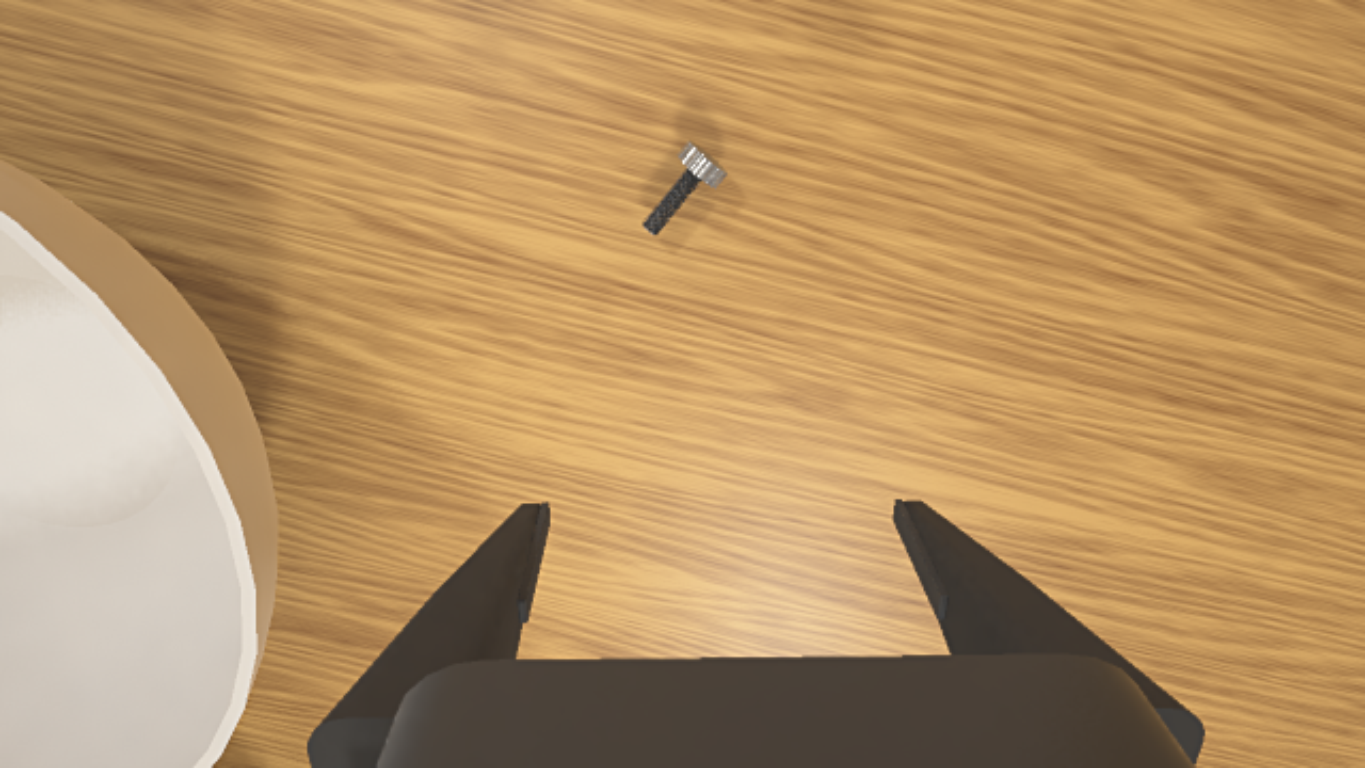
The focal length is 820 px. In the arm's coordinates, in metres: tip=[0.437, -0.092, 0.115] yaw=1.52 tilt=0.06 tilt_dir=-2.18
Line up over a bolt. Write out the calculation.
Bolt: at (685, 184)
Spot straight below the gripper: (718, 366)
Offset right in the image ~ -0.008 m
Offset up in the image ~ 0.049 m
Image right, in the arm's axes = (cos(yaw), sin(yaw)) = (cos(1.52), sin(1.52)) = (0.051, 0.999)
Image up, in the arm's axes = (-sin(yaw), cos(yaw)) = (-0.999, 0.051)
Move = offset right * image right + offset up * image up = -0.008 * (0.051, 0.999) + 0.049 * (-0.999, 0.051) = (-0.049, -0.005) m
Goal = tip + move = (0.437, -0.092) + (-0.049, -0.005) = (0.388, -0.097) m
Distance to move = sqrt((-0.049)**2 + (-0.005)**2) = 0.049 m
Lined up already (within 0.02 m)? 0.049 >= 0.02, so no
